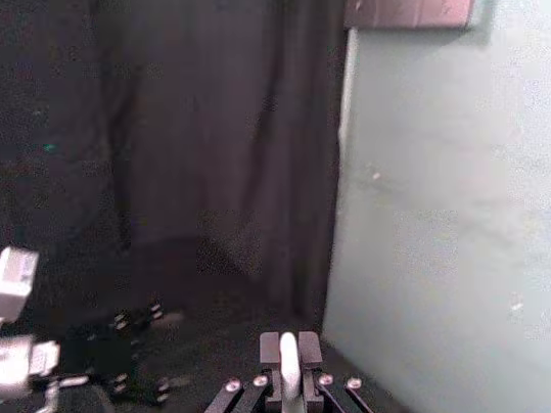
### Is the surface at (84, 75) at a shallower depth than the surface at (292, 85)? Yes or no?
yes

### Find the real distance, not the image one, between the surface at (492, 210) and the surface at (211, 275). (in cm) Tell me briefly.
Looks like 52.0 centimetres.

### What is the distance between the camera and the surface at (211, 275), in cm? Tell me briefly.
79.1 centimetres, roughly.

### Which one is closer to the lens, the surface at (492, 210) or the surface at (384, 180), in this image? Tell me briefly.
Looks like the surface at (492, 210).

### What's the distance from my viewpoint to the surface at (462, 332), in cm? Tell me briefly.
Roughly 77.9 centimetres.

